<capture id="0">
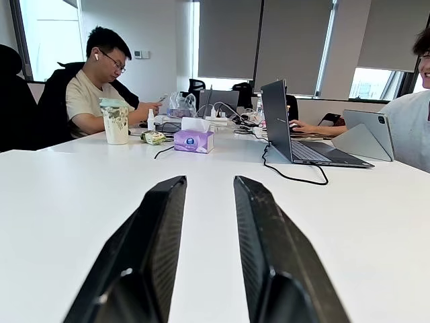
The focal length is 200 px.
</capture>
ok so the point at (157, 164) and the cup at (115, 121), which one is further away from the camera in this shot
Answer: The cup at (115, 121).
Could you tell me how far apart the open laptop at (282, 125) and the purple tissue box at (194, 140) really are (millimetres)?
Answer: 287 mm.
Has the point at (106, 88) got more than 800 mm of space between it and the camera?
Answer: Yes.
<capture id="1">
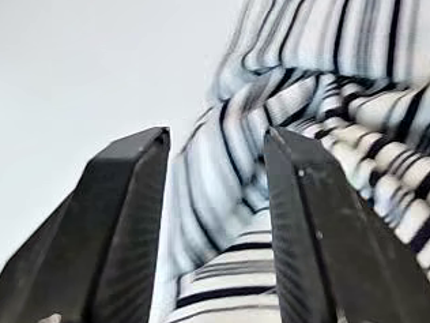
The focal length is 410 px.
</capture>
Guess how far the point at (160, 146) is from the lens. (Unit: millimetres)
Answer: 88 mm.
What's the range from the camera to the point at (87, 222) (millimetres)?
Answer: 66 mm.
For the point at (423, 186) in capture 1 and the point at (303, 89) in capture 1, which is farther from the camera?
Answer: The point at (303, 89) in capture 1.
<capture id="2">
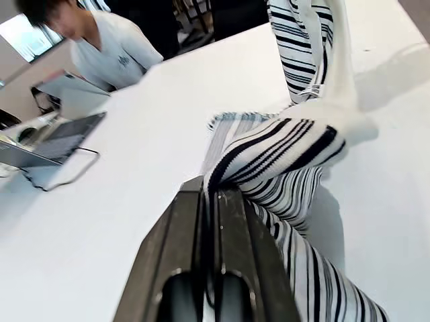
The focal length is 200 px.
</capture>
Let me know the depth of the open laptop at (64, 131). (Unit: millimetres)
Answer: 790 mm.
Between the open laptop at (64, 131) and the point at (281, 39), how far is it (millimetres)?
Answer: 874 mm.
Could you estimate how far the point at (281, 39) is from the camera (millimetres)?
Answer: 217 mm.
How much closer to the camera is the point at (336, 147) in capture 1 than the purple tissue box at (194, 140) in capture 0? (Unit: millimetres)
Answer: 511 mm.
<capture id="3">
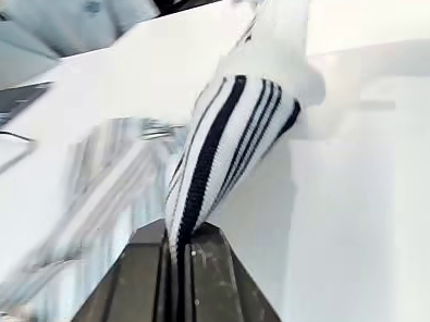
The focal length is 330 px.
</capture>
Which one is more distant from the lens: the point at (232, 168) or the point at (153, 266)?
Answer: The point at (232, 168).
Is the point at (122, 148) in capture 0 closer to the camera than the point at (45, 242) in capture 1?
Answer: No.
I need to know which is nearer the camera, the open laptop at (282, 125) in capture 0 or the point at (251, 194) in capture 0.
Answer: The point at (251, 194) in capture 0.
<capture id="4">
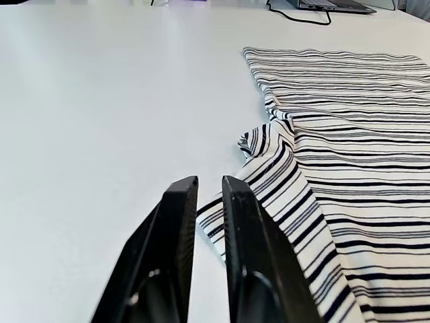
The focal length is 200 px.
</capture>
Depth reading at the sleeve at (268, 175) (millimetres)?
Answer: 176 mm.
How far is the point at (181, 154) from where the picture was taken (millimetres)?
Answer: 199 mm.
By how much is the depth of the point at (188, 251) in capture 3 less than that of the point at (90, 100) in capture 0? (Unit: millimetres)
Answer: 913 mm.
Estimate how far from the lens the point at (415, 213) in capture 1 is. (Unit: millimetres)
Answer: 135 mm.
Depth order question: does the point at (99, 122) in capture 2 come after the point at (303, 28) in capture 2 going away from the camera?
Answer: Yes.
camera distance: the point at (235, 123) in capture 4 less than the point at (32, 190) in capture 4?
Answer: No.
